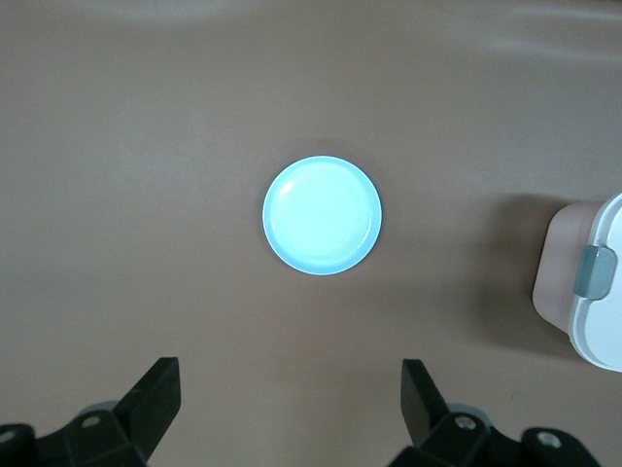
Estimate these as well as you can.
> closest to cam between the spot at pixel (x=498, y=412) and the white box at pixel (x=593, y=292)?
white box at pixel (x=593, y=292)
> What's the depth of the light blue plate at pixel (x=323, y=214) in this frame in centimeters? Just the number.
60.3
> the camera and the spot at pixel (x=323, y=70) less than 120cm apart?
yes
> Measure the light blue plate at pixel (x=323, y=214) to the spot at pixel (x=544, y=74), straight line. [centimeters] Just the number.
40.9
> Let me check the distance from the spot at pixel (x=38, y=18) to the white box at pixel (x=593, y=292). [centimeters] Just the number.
87.4
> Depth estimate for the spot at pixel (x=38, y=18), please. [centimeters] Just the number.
57.7
